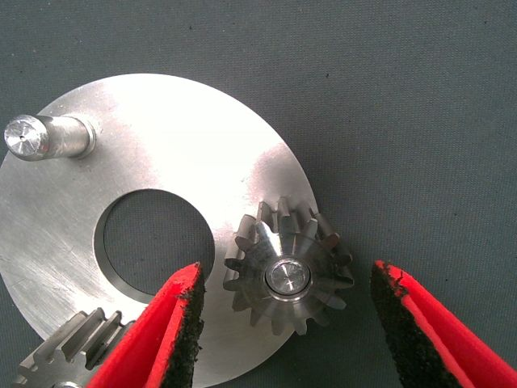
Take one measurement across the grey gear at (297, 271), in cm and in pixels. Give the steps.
Real size ≈ 3.7 cm
Edges: (229, 246), (341, 288)
Size in pixels = √((341 − 229)² + (288 − 246)²) = 120 px
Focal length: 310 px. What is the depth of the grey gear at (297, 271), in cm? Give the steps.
Distance = focal length × real size ÷ size in pixels = 310 × 3.7 ÷ 120 = 9.6 cm
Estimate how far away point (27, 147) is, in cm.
9.1
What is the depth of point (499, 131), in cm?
11.9
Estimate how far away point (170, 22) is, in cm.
11.4
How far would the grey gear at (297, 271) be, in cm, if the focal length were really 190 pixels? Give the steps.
Distance = focal length × real size ÷ size in pixels = 190 × 3.7 ÷ 120 = 5.9 cm
